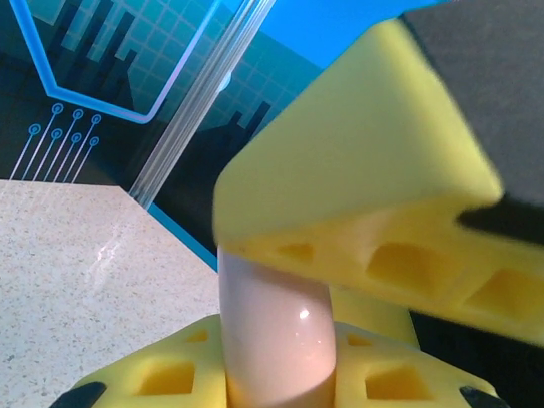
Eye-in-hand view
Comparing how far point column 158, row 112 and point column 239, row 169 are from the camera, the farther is point column 158, row 112.
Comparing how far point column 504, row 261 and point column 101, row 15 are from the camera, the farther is point column 101, row 15.
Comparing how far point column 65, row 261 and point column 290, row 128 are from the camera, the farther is point column 65, row 261.
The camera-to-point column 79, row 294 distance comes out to 44.8 centimetres.
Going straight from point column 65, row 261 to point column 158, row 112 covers 35.6 centimetres.
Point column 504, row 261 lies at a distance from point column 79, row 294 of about 48.6 centimetres.
